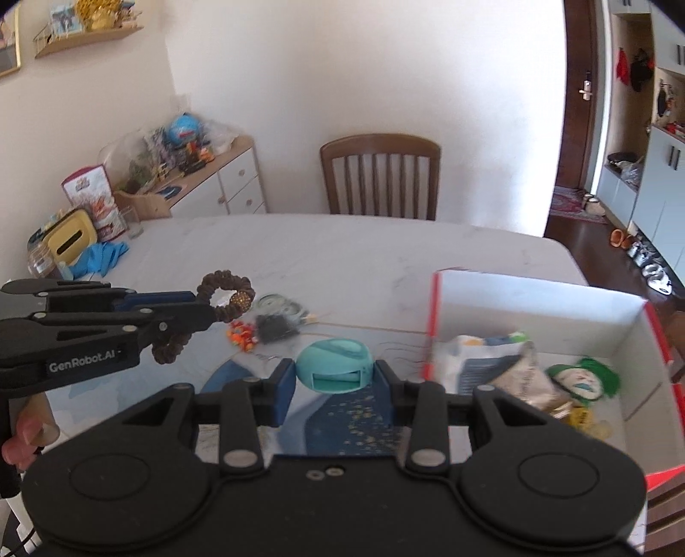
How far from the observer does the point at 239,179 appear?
1.171 m

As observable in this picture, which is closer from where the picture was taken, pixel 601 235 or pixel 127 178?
pixel 127 178

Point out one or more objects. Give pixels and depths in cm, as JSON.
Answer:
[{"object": "table", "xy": [343, 257], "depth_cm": 54.3}, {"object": "crumpled packet", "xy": [484, 364], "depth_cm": 29.3}, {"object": "box", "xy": [433, 326], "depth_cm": 26.8}, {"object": "green-haired doll", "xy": [580, 379], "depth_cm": 25.4}, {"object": "teal case", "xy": [333, 366], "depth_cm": 13.5}]

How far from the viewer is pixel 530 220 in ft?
3.875

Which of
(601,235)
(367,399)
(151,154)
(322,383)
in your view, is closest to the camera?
(322,383)

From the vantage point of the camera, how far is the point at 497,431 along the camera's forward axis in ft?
0.212

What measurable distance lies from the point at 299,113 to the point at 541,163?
0.996m

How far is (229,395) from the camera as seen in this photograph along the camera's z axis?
0.281 feet

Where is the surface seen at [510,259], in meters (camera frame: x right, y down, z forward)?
(0.303, -0.060, 0.493)

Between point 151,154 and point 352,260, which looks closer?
point 352,260

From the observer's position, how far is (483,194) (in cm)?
117.2

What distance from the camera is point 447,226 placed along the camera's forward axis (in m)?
0.583

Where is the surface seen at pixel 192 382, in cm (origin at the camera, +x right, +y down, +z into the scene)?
(-18.7, 11.6, 37.3)

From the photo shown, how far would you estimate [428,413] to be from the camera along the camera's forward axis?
0.254ft

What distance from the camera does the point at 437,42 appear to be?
821mm

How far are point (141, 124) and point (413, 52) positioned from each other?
1.073 m

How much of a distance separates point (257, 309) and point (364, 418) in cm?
21.8

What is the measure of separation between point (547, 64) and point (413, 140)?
641 millimetres
